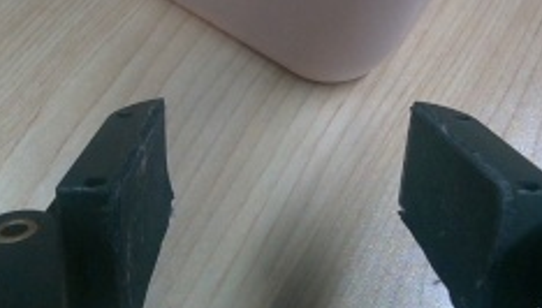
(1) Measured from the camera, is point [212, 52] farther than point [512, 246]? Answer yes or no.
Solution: Yes.
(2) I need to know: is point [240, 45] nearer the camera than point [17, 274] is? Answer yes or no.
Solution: No.
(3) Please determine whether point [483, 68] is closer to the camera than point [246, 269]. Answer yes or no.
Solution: No.
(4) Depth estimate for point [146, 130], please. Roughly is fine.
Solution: Relative to the camera, point [146, 130] sits at a depth of 4 in.
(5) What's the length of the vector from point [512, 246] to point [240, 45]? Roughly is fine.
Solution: Point [512, 246] and point [240, 45] are 4 in apart.
